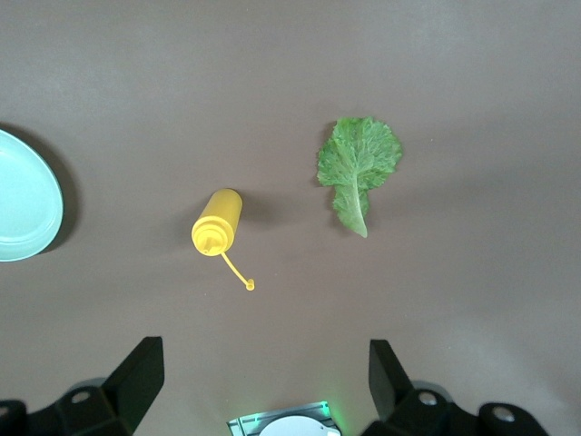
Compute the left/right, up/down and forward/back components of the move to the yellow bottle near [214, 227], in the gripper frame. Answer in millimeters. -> left by 73 mm, then up by 25 mm, then forward by 227 mm
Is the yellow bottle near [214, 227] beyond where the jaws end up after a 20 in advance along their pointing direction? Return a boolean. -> false
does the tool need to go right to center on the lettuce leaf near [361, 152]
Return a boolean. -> true
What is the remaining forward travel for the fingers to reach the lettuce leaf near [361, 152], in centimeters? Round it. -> roughly 35 cm
